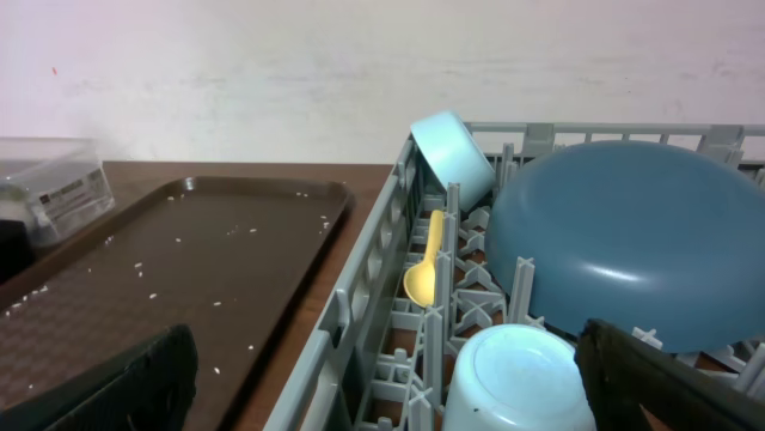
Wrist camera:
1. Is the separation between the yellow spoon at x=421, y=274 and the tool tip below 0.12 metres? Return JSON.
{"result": false}
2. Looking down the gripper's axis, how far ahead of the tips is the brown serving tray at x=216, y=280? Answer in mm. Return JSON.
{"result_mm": 257}
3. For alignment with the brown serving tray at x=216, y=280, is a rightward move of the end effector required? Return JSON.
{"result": false}
